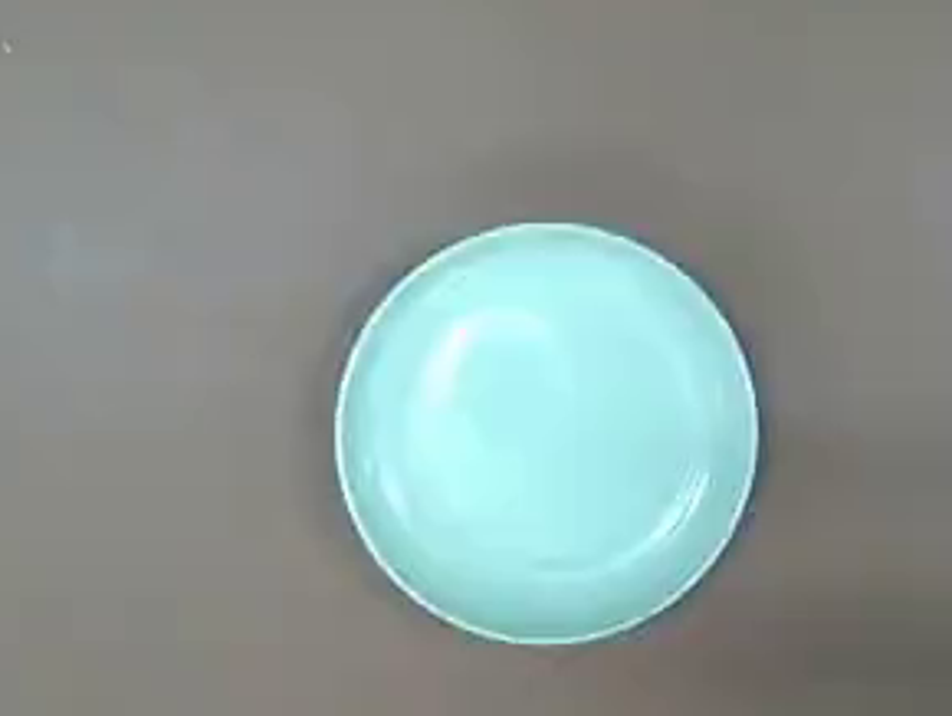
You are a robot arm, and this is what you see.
(1) Quick one: is the small round pale green plate under 6 inches wide?
A: Yes
B: No
Solution: B
(2) Looking at this photo, what's the depth of the small round pale green plate?
A: 24.2 inches
B: 6.2 inches
C: 12.2 inches
Solution: A
